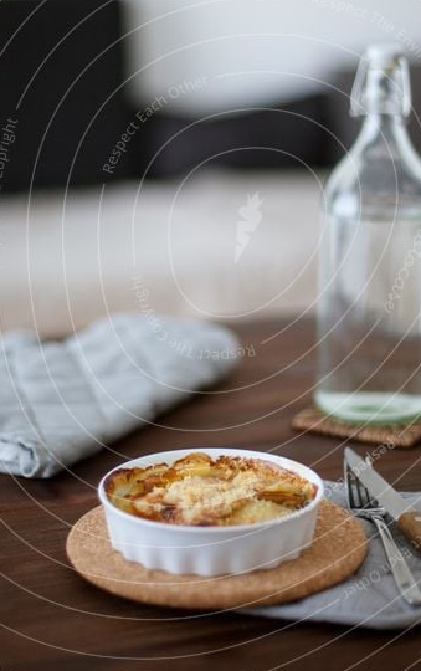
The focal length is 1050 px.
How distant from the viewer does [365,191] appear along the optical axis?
0.75 meters

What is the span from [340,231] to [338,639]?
36 centimetres

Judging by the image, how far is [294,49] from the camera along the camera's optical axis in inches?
95.8

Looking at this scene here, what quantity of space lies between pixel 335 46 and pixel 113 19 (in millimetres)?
536

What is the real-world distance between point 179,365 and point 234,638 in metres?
0.38

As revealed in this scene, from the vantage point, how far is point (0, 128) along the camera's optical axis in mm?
2197

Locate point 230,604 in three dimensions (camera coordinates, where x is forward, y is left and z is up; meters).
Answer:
(0.49, -0.01, -0.12)

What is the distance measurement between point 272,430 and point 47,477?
16 cm

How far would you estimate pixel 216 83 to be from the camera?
2428 mm

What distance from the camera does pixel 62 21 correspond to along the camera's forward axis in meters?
2.28

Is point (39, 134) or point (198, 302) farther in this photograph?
point (39, 134)

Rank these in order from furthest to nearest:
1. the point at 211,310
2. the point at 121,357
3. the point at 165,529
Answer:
the point at 211,310
the point at 121,357
the point at 165,529

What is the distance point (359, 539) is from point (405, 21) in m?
2.21

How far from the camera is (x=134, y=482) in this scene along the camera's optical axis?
1.77ft

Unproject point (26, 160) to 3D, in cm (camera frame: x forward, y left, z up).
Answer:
(217, 38, 36)

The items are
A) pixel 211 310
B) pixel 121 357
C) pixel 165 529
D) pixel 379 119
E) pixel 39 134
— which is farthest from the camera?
pixel 39 134

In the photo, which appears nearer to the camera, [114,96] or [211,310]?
[211,310]

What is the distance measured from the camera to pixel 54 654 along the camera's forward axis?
47 cm

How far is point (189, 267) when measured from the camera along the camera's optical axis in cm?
157

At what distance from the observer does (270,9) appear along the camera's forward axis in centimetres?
238

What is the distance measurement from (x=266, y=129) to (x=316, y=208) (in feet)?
1.67

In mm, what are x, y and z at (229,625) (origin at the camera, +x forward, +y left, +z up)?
(484, -9, -130)

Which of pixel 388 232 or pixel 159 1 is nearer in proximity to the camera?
pixel 388 232
